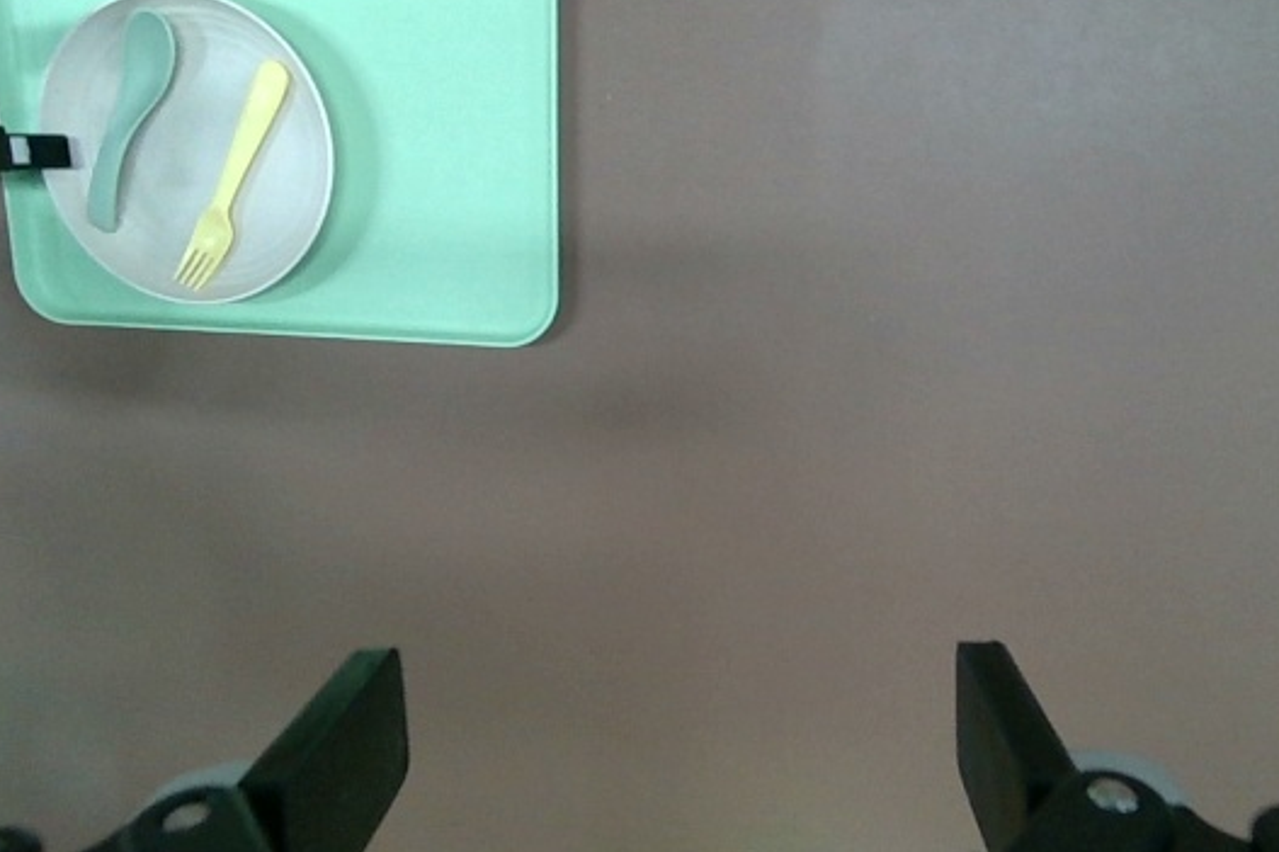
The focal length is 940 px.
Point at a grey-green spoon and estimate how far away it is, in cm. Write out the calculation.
Location: (146, 35)
Edge pixels: (107, 231), (157, 16)
Span in the image = sqrt((157 - 107)**2 + (231 - 16)**2) = 221 px
True span ~ 14.7 cm
Distance from the camera = focal length * true span / span in the image = 940 * 14.7 / 221 = 62.5 cm
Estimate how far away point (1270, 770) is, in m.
0.623
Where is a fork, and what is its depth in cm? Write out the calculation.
Location: (207, 253)
Edge pixels: (192, 286), (282, 63)
Span in the image = sqrt((282 - 192)**2 + (286 - 63)**2) = 240 px
True span ~ 16.2 cm
Distance from the camera = focal length * true span / span in the image = 940 * 16.2 / 240 = 63.5 cm
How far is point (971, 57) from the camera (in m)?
0.556
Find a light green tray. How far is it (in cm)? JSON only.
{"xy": [416, 15], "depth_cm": 58.3}
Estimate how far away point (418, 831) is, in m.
0.700
